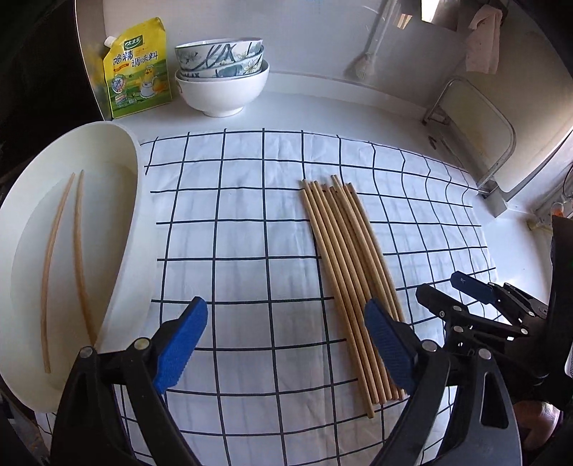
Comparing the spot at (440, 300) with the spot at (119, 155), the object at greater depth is the spot at (119, 155).
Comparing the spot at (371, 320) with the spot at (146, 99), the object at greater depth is the spot at (146, 99).
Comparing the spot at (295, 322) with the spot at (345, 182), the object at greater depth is the spot at (345, 182).
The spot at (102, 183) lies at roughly 176mm from the camera.
